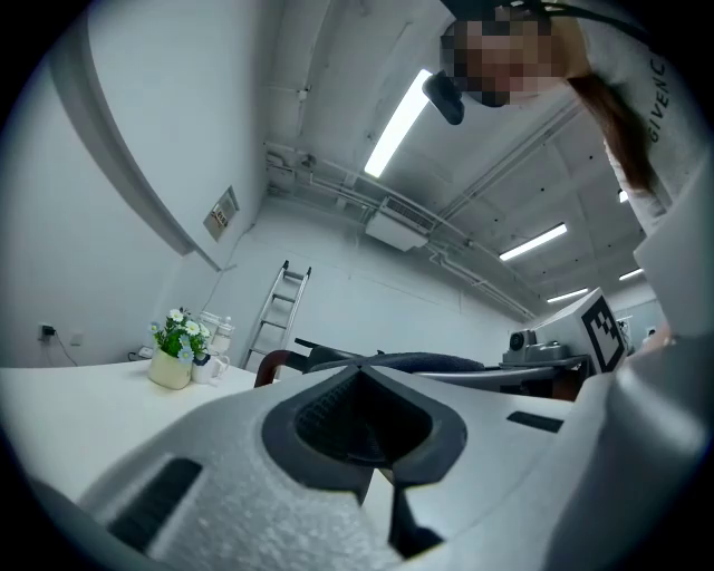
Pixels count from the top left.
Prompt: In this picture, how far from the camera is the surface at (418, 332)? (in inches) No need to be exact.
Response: The camera is 109in from the surface at (418, 332).

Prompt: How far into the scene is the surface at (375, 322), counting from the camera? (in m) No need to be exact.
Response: Roughly 2.58m.

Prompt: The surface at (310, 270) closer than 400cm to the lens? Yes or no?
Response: Yes

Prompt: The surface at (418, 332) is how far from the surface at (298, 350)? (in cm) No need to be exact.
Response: I'd say 198cm.

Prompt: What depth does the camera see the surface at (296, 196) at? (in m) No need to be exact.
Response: Its depth is about 2.65m.

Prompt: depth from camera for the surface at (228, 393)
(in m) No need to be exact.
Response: 0.37m from the camera.

